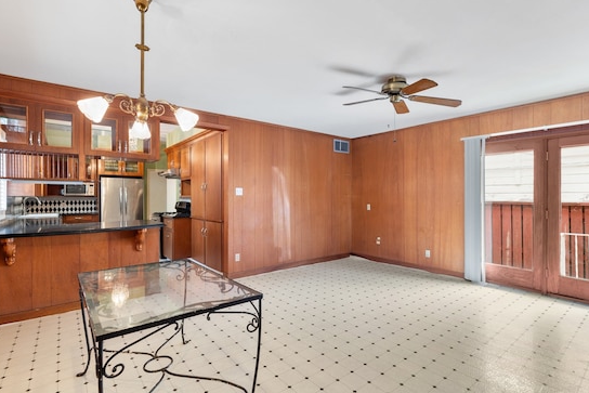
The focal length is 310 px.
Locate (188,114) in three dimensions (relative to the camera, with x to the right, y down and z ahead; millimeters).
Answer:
(-804, -627, 2313)

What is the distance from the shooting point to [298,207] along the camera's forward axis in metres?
5.60

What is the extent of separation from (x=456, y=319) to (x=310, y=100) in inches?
118

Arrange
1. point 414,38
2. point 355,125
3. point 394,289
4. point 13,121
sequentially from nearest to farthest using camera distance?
point 414,38 → point 13,121 → point 394,289 → point 355,125

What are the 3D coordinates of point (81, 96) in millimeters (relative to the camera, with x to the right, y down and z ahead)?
(-2398, -1124, 3400)

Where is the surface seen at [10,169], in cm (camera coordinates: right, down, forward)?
(-306, -29, 325)

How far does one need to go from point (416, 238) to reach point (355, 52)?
3.70 meters

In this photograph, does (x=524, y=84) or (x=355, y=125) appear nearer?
(x=524, y=84)

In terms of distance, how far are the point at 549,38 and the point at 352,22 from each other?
158cm

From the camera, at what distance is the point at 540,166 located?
13.4ft

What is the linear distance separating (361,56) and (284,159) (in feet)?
9.40

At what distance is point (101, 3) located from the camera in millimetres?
1918

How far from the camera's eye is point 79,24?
2138 millimetres

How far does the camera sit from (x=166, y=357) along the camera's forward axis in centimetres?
246

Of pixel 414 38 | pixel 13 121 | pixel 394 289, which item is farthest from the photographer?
pixel 394 289

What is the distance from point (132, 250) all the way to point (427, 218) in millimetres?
4454

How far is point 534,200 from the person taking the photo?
414 centimetres

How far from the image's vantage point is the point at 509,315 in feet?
11.2

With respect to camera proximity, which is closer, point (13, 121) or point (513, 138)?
point (13, 121)

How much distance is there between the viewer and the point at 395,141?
5.60 m

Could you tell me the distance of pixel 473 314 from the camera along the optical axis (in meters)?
3.43

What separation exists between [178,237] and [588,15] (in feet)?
19.9

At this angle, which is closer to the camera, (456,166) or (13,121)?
(13,121)
